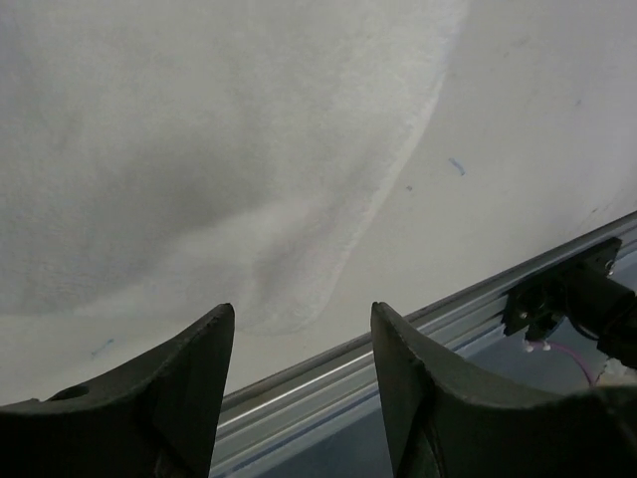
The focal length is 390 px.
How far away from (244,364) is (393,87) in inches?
8.23

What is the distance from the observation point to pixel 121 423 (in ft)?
0.204

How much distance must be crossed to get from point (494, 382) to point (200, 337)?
7.3 centimetres

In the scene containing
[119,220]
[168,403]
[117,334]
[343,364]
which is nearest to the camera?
[168,403]

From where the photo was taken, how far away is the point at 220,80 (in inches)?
7.03

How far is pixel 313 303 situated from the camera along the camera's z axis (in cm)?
28.0

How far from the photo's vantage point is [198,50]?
0.168 metres

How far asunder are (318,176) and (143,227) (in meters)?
0.099

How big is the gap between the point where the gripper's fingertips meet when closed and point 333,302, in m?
0.145

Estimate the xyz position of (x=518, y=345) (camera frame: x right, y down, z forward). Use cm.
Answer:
(25.4, 13.5, 50.6)

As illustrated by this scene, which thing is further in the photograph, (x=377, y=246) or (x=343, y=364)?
(x=343, y=364)

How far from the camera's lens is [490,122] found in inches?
11.10

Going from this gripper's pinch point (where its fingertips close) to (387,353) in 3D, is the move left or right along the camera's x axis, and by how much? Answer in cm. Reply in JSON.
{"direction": "right", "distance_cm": 2.7}

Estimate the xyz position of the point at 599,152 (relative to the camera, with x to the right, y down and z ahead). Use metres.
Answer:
(0.274, -0.089, 0.383)

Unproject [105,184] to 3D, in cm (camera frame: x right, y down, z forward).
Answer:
(-10.0, -2.6, 17.5)

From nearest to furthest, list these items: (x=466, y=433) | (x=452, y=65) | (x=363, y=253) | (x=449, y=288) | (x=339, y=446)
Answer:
1. (x=466, y=433)
2. (x=452, y=65)
3. (x=363, y=253)
4. (x=449, y=288)
5. (x=339, y=446)

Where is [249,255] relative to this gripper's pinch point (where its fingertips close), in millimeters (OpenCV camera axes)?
(-37, -16, 85)

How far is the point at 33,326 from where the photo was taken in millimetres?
189

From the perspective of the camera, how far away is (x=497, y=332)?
451 millimetres

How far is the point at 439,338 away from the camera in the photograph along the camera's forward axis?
393 millimetres

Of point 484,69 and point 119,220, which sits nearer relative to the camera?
point 119,220

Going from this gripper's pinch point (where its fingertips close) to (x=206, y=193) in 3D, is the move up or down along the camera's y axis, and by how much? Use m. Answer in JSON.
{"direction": "up", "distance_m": 0.050}

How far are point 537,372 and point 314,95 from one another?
59.9cm

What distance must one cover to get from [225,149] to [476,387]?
0.539ft

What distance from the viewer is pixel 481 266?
373mm

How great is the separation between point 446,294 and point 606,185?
0.775 feet

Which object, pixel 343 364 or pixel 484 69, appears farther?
pixel 343 364
